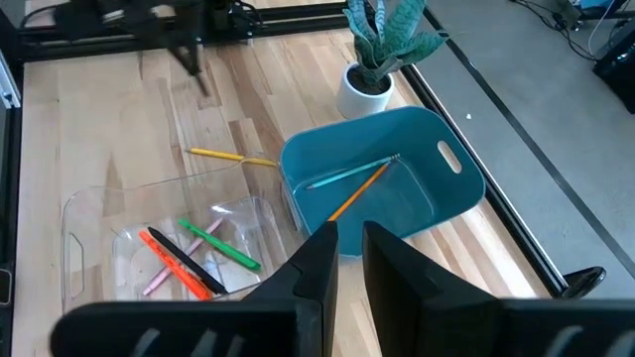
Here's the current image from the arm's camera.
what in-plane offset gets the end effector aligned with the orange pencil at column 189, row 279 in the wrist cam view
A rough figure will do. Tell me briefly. Roughly 20 cm left and 23 cm down.
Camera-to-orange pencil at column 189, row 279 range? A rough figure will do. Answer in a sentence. The camera is 44 cm from the orange pencil at column 189, row 279.
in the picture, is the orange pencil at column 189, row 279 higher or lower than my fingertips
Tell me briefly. In the picture, the orange pencil at column 189, row 279 appears lower than the fingertips.
